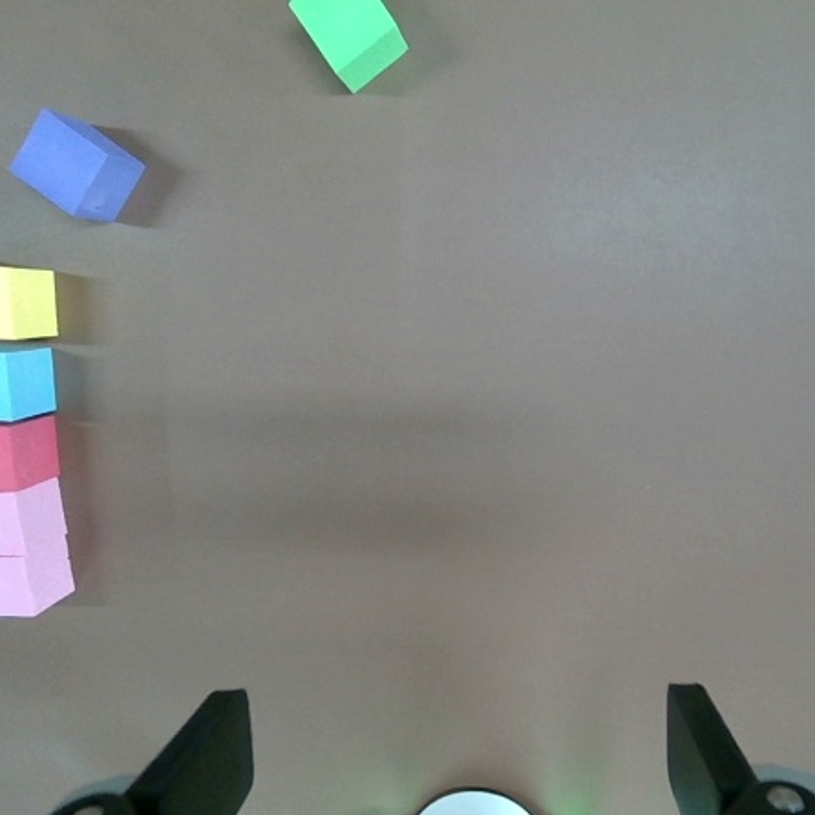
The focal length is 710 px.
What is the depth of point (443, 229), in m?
0.626
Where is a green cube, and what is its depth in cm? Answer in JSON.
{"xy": [359, 37], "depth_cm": 53.9}
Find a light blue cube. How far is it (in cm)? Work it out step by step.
Pixel: (66, 159)
Opposite edges: (55, 203), (98, 131)
Span in pixels = sqrt((98 - 55)**2 + (203 - 131)**2) = 84 px
Actual span ~ 6.9 cm
Depth = focal length * actual span / span in pixels = 710 * 6.9 / 84 = 58.3 cm
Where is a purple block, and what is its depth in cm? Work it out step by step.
Pixel: (13, 521)
Opposite edges: (4, 491), (14, 557)
Span in pixels = sqrt((14 - 4)**2 + (557 - 491)**2) = 67 px
Actual span ~ 6.1 cm
Depth = focal length * actual span / span in pixels = 710 * 6.1 / 67 = 64.6 cm
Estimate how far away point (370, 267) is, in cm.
63.5
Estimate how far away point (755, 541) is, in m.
0.677
